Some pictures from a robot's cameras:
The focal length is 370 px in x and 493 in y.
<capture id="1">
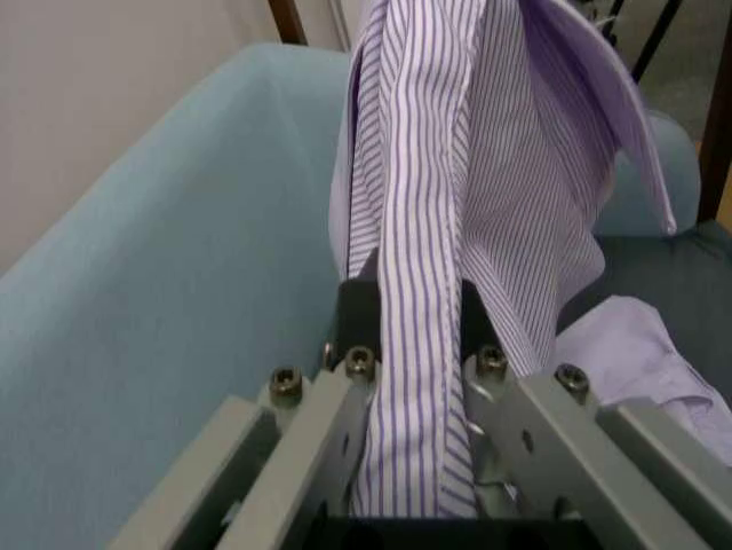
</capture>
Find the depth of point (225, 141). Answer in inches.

21.2 inches

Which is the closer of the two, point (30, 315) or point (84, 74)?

Point (30, 315)

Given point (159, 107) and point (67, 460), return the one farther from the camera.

Point (159, 107)

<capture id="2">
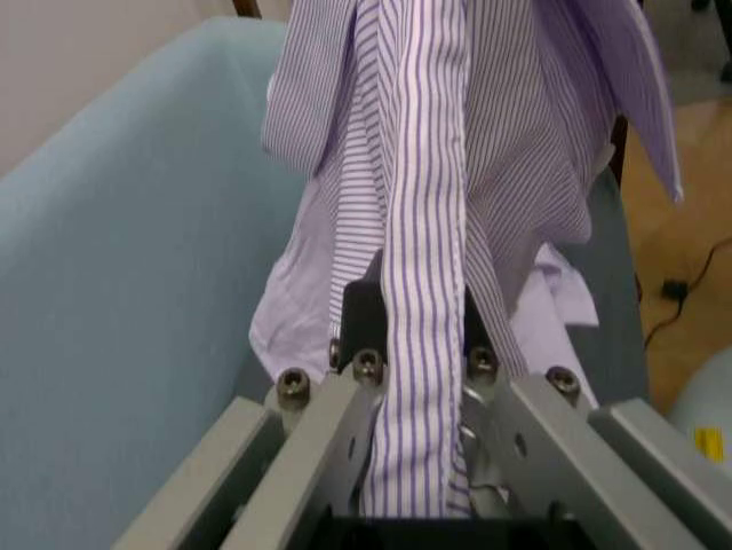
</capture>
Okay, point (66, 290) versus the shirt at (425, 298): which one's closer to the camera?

The shirt at (425, 298)

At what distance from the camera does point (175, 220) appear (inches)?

23.2 inches

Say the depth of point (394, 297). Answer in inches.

4.1 inches

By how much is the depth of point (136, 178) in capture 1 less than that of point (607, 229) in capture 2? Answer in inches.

3.6 inches

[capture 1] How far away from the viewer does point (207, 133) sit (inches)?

20.6 inches

